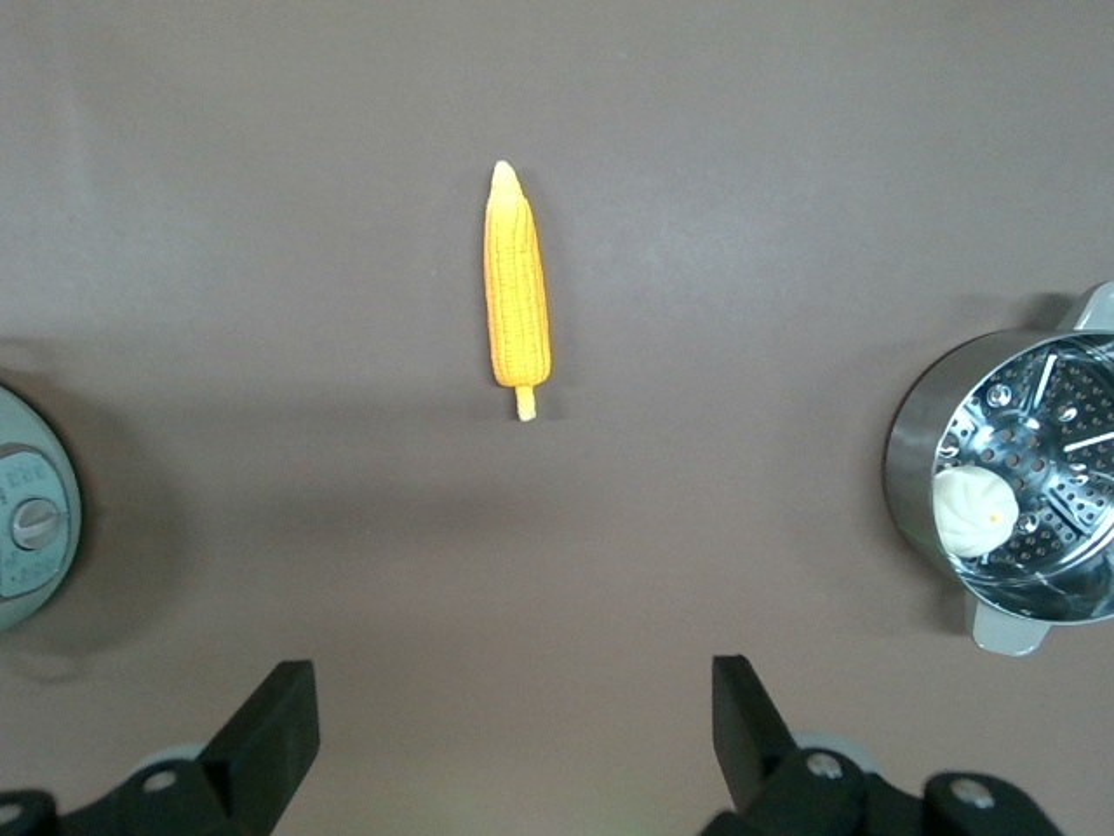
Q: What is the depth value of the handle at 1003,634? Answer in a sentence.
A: The distance between the camera and the handle at 1003,634 comes out to 56.5 cm.
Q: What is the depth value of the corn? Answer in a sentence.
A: The distance between the camera and the corn comes out to 53.7 cm.
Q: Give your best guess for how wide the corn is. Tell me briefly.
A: The corn measures 4.6 cm across.
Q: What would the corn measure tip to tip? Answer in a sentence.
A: From one end to the other, the corn is roughly 20.9 cm.
